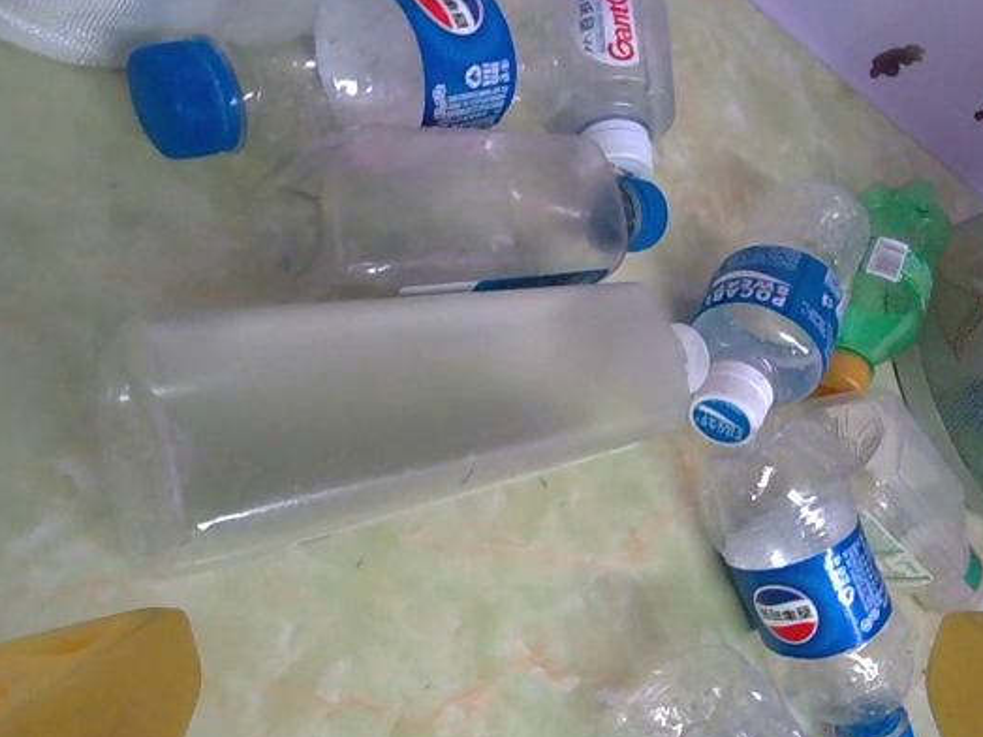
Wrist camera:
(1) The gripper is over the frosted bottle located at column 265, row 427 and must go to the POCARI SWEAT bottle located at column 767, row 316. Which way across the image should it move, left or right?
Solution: right
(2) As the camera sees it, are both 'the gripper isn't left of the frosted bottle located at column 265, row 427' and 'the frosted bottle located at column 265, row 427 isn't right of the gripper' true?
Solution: yes
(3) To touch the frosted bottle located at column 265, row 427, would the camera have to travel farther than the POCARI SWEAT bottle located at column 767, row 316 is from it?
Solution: no
